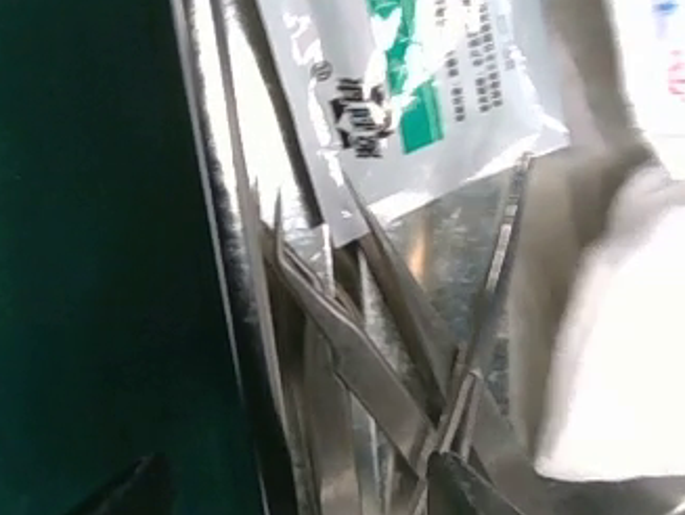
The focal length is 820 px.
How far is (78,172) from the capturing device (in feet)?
0.428

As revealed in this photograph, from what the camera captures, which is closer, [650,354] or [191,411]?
[191,411]

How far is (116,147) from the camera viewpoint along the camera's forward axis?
0.432 ft

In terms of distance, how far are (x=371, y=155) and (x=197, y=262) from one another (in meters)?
0.036

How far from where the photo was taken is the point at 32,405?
0.139m

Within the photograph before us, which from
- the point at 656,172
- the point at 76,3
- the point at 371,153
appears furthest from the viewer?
the point at 656,172

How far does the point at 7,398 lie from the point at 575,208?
11.4 centimetres

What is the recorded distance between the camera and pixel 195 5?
12.4cm

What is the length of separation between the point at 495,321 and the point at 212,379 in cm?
6.0

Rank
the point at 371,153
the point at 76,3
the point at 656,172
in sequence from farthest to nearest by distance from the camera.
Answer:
the point at 656,172, the point at 371,153, the point at 76,3

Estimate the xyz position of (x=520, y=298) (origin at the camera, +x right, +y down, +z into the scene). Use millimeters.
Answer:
(37, 9, 172)

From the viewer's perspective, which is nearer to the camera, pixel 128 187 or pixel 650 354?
pixel 128 187

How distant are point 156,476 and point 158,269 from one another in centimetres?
3.5

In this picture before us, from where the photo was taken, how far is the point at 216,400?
0.506 ft

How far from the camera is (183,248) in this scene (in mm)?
142

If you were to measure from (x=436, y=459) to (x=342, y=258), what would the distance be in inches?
1.63

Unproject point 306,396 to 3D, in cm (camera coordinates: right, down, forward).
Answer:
(-0.7, 2.8, 16.2)

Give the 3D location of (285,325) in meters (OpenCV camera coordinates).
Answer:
(-0.011, 0.013, 0.154)

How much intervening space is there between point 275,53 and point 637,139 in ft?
0.247

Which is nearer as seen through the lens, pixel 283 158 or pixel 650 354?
pixel 283 158

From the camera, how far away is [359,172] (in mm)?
147

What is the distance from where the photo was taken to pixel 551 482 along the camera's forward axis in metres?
0.194

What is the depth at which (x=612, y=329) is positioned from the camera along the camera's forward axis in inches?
6.73
